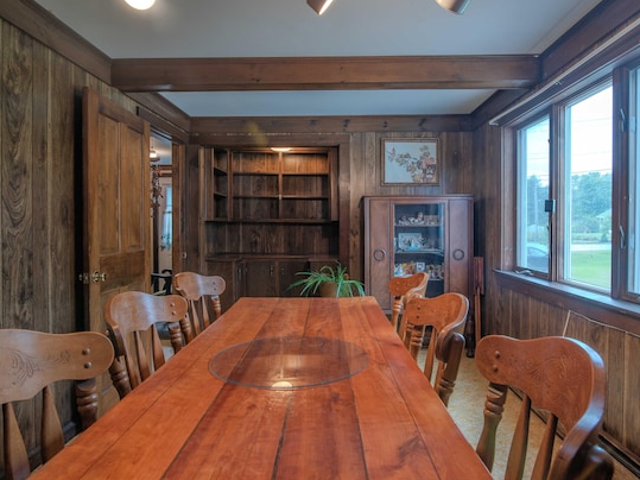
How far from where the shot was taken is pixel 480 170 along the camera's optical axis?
12.0ft

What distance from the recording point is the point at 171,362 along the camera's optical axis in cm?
122

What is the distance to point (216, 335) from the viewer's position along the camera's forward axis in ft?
5.03

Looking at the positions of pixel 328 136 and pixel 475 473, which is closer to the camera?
pixel 475 473

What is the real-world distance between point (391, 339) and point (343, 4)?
5.66ft

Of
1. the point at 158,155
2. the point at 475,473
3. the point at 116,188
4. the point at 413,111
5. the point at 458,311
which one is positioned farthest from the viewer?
the point at 158,155

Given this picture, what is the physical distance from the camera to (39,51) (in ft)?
7.16

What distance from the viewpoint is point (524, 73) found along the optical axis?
8.34 feet

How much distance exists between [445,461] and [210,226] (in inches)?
162

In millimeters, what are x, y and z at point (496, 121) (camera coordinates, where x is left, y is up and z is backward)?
(-1563, 1041, -3255)

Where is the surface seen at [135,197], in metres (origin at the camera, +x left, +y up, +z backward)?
(1.35, 0.31, -2.88)

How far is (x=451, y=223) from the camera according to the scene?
3.57 m

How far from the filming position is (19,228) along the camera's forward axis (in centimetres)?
206

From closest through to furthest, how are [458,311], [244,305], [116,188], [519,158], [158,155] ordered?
[458,311] → [244,305] → [116,188] → [519,158] → [158,155]

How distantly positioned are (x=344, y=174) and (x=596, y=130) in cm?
232

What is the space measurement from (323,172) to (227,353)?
3521mm

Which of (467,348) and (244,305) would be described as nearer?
(244,305)

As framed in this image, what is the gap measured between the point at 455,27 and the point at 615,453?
8.02 feet

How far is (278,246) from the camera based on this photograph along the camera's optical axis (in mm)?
4731

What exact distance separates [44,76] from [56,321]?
54.9 inches

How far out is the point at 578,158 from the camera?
237cm

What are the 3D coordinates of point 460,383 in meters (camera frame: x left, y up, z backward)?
(-1.11, -1.13, -2.93)
